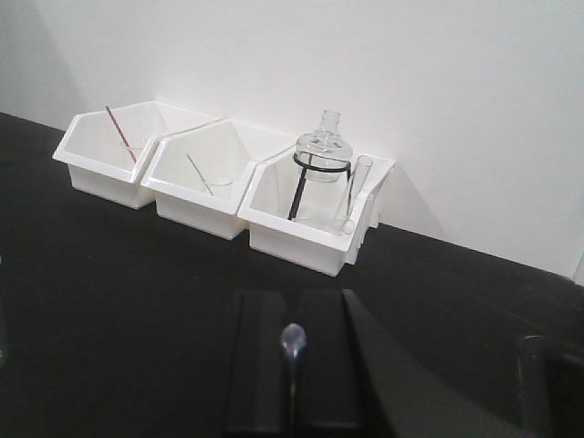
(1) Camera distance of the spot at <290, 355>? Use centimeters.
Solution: 8.9 cm
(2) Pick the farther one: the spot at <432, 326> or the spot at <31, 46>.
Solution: The spot at <31, 46>
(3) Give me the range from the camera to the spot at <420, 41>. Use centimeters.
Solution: 65.5 cm
